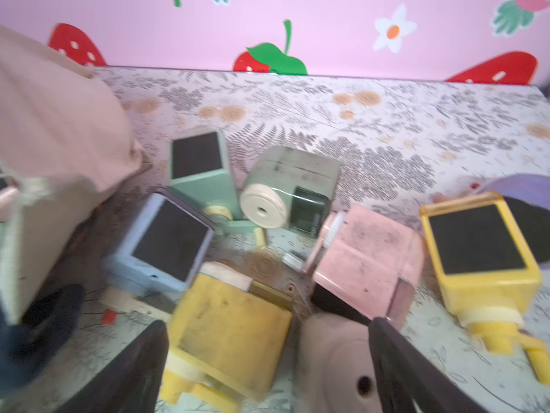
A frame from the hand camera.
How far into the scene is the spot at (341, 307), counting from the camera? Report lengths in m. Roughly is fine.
0.17 m
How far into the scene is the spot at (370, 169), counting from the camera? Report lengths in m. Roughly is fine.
0.29 m
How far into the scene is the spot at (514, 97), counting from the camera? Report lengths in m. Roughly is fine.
0.37 m
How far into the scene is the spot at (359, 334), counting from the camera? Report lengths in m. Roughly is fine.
0.12 m
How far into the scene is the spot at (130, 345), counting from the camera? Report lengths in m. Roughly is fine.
0.08 m
